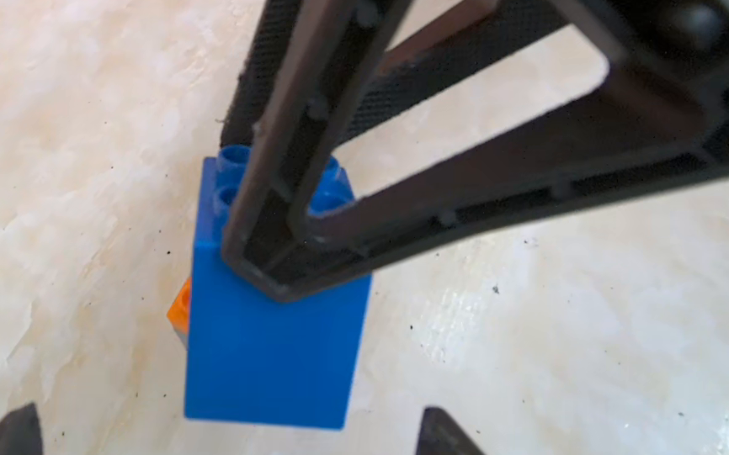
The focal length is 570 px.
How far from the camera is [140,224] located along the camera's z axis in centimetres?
27.7

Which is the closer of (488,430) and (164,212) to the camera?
(488,430)

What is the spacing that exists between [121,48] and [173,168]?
0.349 feet

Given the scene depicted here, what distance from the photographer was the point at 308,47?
2.94 inches

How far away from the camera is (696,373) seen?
259 millimetres

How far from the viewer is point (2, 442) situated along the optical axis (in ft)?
0.258

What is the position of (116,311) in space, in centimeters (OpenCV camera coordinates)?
(-11.6, 3.8, 25.6)

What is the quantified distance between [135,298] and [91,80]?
0.148m

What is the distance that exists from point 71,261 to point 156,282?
0.157 feet

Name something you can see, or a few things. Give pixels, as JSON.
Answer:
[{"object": "blue brick", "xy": [269, 350]}]

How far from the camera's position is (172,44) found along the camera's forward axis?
0.339 metres

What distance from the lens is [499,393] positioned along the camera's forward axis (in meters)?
0.251

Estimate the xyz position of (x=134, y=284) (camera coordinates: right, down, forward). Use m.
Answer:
(-0.110, 0.026, 0.262)

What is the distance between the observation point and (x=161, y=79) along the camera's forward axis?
32.4 cm

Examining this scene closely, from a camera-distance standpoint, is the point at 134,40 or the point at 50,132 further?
the point at 134,40

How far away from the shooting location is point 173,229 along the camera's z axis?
277 millimetres

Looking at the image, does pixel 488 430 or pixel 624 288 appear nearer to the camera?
pixel 488 430

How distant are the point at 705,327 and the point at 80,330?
0.258 metres
